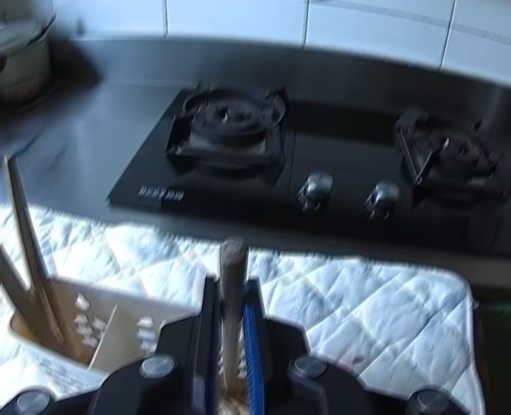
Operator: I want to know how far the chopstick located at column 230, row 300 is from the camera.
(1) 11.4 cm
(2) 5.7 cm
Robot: (1) 11.4 cm
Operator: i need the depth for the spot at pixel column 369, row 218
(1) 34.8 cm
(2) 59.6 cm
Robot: (2) 59.6 cm
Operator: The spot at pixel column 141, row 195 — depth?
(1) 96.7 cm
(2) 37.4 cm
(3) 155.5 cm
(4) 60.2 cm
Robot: (4) 60.2 cm
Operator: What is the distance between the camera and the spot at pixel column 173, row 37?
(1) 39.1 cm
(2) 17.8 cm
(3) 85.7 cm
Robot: (3) 85.7 cm
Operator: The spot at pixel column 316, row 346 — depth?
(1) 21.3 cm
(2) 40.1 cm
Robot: (2) 40.1 cm
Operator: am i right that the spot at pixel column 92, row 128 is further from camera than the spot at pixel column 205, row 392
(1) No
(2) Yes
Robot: (2) Yes
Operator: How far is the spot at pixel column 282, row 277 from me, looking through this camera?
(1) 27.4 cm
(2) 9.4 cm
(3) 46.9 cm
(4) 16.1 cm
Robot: (3) 46.9 cm
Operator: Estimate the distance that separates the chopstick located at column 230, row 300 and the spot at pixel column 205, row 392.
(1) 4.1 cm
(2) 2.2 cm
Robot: (1) 4.1 cm
